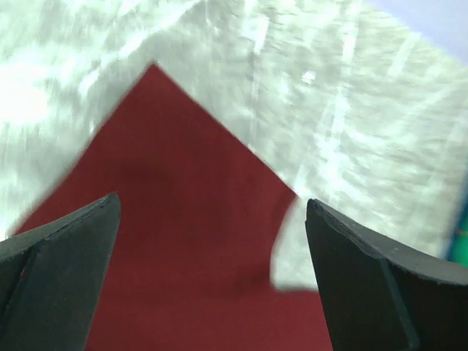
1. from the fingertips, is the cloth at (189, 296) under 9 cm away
no
